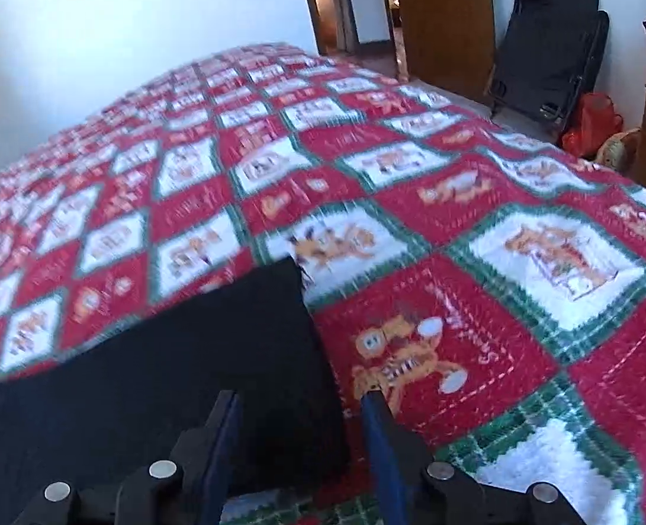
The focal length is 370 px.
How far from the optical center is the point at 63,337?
25.2 cm

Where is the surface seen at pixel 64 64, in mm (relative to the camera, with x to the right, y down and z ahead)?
(-1573, -1319, 1615)

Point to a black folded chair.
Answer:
[548,55]

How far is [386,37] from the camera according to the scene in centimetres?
369.9

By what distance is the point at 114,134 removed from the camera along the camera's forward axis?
2.330ft

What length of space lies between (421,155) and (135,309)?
0.906ft

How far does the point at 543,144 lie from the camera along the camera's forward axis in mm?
328

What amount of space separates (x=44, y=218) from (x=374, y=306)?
55.3cm

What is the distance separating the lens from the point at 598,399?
0.297 ft

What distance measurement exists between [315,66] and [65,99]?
1993 millimetres

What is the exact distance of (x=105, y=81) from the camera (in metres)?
1.810

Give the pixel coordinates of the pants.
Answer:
[128,405]

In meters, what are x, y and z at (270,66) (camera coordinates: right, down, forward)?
(-0.121, -0.495, 0.811)

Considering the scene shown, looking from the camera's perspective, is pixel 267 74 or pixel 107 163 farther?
pixel 267 74

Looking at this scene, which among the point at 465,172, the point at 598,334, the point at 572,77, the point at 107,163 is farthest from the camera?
the point at 572,77

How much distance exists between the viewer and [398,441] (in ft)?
0.276

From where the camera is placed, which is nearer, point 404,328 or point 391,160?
point 404,328

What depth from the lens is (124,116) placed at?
84.5 centimetres

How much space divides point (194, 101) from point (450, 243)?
2.413 feet
